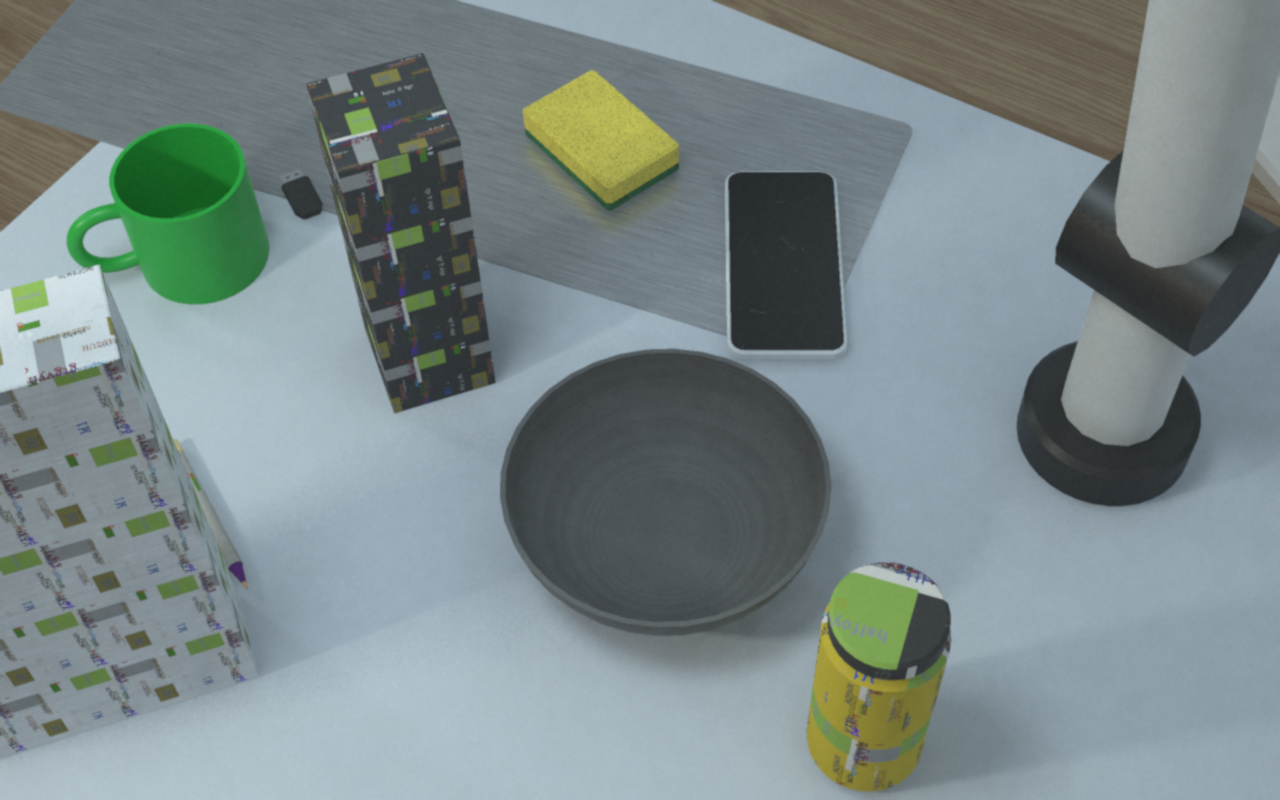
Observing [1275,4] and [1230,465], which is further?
[1230,465]

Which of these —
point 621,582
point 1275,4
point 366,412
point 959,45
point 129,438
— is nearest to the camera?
point 1275,4

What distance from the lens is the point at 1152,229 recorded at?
82.4 centimetres

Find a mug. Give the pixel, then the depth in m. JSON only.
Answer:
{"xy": [176, 188], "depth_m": 1.115}

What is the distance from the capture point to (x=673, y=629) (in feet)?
2.92

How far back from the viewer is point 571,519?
3.225 feet

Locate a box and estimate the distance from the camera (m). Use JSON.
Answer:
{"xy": [406, 228], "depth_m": 0.917}

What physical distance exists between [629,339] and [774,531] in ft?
0.56

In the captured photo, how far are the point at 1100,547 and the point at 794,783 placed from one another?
23.0cm

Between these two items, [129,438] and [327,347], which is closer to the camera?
[129,438]

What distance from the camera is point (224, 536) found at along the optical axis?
98.1 cm

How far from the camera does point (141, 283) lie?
3.622 feet

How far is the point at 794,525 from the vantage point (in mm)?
959

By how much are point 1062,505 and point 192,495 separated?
0.49m

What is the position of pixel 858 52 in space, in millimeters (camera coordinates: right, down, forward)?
(318, -505, 2495)

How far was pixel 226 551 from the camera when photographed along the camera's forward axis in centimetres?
97.5

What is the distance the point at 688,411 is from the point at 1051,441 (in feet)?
0.69

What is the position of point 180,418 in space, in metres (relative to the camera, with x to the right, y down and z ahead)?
(-0.279, 0.011, 1.041)

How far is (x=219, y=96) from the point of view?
1201 mm
